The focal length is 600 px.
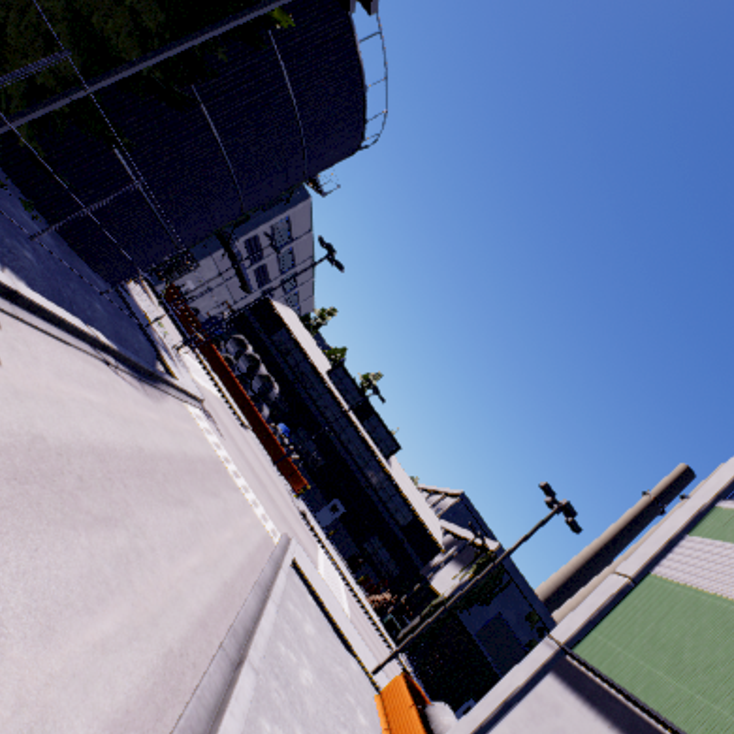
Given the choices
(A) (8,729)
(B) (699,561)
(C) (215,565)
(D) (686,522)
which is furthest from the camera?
(D) (686,522)

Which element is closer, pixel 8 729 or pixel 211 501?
pixel 8 729

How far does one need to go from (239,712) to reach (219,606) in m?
3.48

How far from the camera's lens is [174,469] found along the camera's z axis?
1563cm

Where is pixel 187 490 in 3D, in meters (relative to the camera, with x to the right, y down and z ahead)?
(-4.24, 2.81, 15.58)

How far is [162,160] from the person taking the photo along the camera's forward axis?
20425 mm

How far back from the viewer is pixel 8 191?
17032 millimetres

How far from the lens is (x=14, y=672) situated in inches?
216

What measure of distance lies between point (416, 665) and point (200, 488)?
1595 inches

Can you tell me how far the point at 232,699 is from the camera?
8.79 meters

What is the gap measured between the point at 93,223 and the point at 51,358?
10871 millimetres

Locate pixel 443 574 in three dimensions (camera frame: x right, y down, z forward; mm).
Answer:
(7134, 18029, 56434)

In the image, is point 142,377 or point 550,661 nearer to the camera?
point 550,661

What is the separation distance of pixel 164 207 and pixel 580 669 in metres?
19.3

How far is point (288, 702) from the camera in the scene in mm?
13380

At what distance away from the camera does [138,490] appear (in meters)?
11.8

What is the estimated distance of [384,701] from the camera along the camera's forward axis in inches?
826

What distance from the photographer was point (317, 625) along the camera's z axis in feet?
75.0

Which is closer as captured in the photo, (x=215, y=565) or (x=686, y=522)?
(x=215, y=565)

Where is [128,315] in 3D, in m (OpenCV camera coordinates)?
(-8.85, -2.17, 23.59)

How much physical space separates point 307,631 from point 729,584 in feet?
41.2

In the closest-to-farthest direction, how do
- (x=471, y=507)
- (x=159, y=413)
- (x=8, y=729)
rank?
1. (x=8, y=729)
2. (x=159, y=413)
3. (x=471, y=507)

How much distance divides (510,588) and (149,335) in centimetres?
3678
